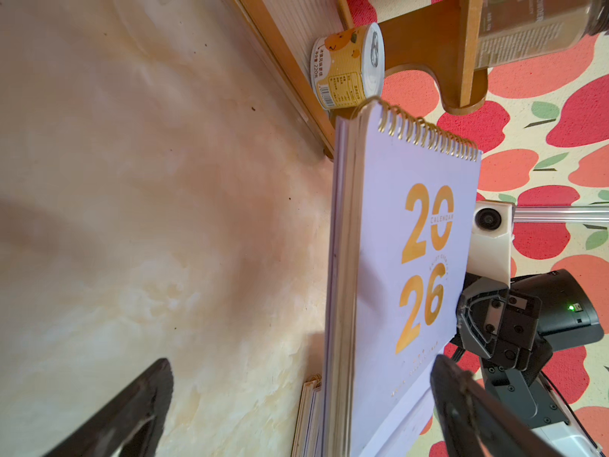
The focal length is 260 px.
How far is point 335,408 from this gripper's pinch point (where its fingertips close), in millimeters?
19

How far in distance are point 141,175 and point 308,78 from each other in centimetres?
22.0

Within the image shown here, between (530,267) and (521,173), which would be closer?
(521,173)

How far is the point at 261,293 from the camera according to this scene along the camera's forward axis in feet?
0.743

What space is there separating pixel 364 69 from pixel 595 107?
501 millimetres

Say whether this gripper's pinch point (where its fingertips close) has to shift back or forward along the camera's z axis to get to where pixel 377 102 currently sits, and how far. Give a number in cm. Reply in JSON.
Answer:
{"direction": "back", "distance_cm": 1.7}

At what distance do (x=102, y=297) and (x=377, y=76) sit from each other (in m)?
0.319

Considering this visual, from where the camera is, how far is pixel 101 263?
4.64 inches

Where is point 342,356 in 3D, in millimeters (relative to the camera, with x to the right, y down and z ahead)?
(13, 42, 90)

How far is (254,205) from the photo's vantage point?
215 mm

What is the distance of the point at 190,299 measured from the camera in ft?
0.528

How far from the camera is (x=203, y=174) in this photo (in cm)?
16.8

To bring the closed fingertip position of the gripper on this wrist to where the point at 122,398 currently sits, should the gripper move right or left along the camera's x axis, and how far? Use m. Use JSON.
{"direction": "left", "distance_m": 0.050}

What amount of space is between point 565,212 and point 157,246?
102.0cm

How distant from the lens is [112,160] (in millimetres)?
120

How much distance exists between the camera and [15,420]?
94mm

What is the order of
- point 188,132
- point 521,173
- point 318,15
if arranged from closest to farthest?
point 188,132 < point 318,15 < point 521,173

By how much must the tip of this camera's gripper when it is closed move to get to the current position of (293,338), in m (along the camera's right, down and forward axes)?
(-0.010, 0.062, 0.181)

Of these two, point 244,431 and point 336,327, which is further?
point 244,431

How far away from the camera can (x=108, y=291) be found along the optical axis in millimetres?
121

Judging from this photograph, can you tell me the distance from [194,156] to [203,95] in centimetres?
3.9

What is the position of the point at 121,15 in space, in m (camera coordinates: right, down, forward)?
(-0.090, -0.098, 0.121)

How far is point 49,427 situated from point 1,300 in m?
0.054

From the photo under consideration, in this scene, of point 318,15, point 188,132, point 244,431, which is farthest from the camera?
point 318,15

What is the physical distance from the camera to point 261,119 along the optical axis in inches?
8.63

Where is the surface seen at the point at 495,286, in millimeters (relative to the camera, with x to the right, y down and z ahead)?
(160, 46, 219)

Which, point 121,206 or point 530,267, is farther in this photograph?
point 530,267
